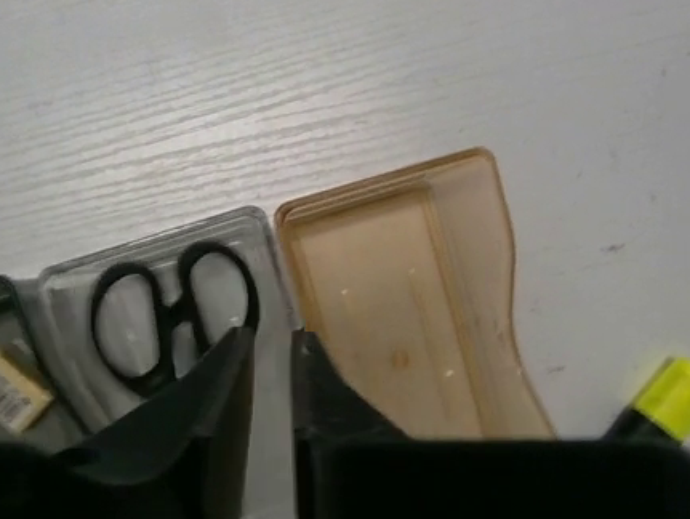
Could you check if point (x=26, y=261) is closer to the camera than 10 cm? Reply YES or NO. NO.
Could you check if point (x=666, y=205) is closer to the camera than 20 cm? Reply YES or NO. NO.
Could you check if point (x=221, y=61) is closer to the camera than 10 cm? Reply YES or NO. NO.
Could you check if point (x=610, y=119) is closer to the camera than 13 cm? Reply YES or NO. NO.
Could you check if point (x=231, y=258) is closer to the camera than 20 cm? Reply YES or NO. NO.
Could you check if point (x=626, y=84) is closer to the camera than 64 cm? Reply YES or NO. YES.
